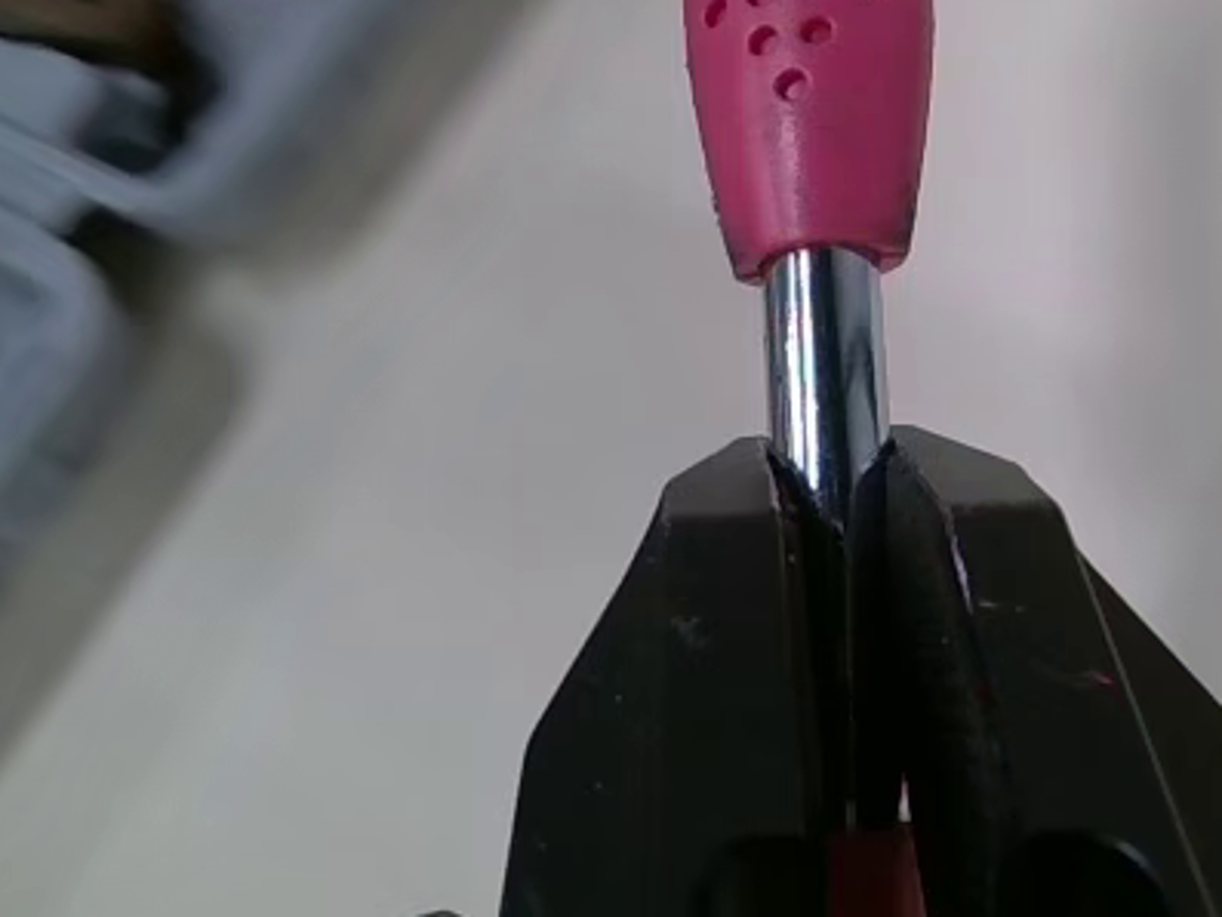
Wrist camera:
distance from camera to the metal shaft seen at (826, 312): 9.9 cm
the metal shaft seen at (826, 312) major axis length: 2.3 cm
